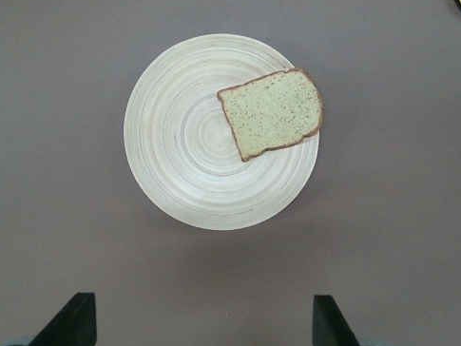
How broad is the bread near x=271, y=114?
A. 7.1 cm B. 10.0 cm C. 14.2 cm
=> C. 14.2 cm
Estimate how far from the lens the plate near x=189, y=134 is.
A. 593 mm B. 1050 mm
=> A. 593 mm
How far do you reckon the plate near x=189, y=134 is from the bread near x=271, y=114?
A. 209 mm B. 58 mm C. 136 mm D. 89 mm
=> C. 136 mm
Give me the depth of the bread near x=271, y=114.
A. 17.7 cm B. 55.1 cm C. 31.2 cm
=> B. 55.1 cm
